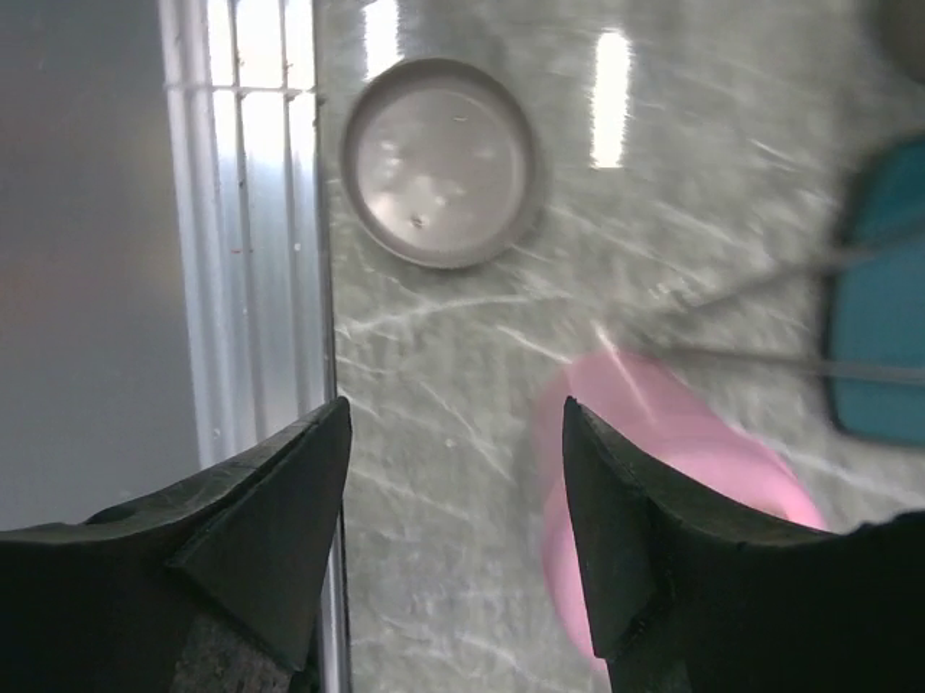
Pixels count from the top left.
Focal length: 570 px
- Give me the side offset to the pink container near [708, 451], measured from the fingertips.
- 3.5 inches right
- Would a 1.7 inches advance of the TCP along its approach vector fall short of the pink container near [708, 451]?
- nope
